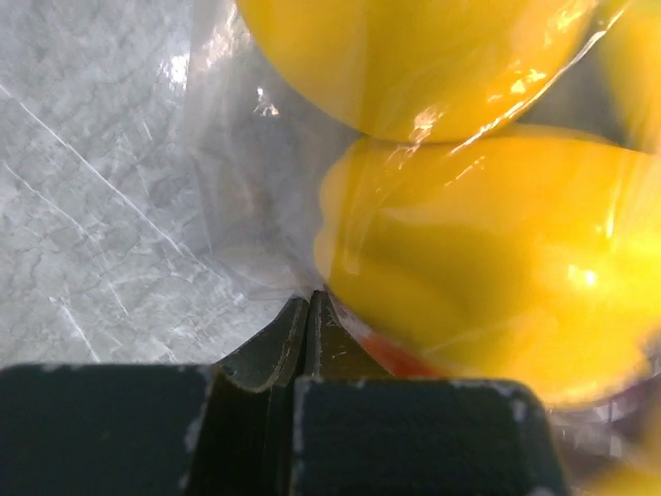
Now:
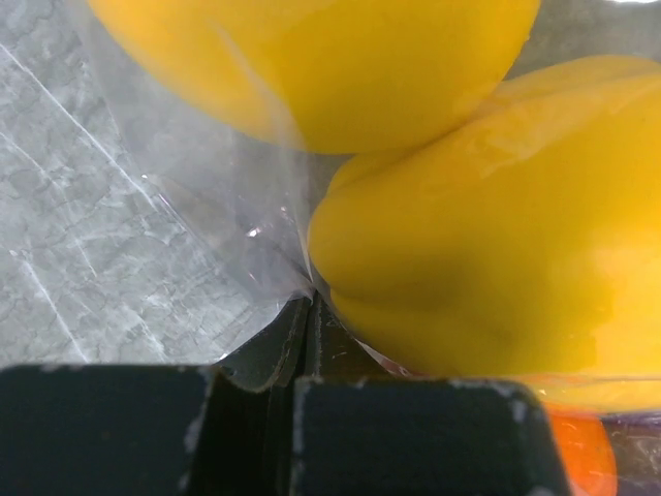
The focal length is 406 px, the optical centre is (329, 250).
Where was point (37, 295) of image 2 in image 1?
[73, 334]
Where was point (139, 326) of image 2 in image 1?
[167, 355]
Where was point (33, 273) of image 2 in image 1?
[70, 315]
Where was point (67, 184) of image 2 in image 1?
[102, 237]
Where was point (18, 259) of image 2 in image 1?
[56, 305]
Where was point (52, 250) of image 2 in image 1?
[87, 294]
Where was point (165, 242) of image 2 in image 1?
[189, 280]
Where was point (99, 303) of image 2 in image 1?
[130, 337]
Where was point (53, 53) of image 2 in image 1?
[91, 131]
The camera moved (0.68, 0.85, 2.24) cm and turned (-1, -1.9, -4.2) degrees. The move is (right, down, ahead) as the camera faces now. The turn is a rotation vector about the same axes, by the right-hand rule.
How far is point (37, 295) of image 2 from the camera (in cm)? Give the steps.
Match in image 1: (73, 334)
Lens distortion: small
With the camera's turn undone = (73, 334) rotated by (1, 1.9, 4.2) degrees = (87, 307)
Parallax in x = 87 - 37 = 50 px
Pixels from centre = 87 - 329 = -242 px
Depth = (focal length * move right - pixels from centre * move ahead) / parallax = (406 * 0.68 - (-242) * 2.24) / 50 = (276.08 - (-542.08)) / 50 = 818.16 / 50 = 16.4 cm
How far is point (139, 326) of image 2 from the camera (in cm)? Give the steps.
Match in image 1: (167, 355)
Lens distortion: small
With the camera's turn undone = (167, 355) rotated by (1, 1.9, 4.2) degrees = (176, 335)
Parallax in x = 176 - 139 = 37 px
Pixels from centre = 176 - 329 = -153 px
Depth = (focal length * move right - pixels from centre * move ahead) / parallax = (406 * 0.68 - (-153) * 2.24) / 37 = (276.08 - (-342.72)) / 37 = 618.8 / 37 = 16.7 cm
